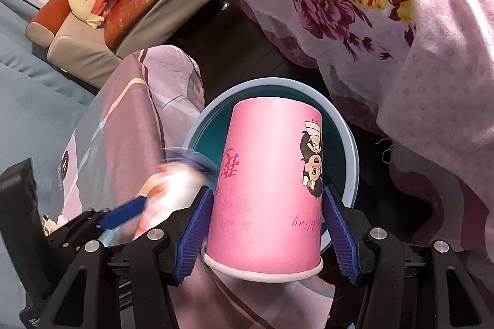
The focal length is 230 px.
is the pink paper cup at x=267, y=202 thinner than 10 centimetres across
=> Yes
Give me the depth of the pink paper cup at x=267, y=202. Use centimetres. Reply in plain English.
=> Maybe 9.3 centimetres.
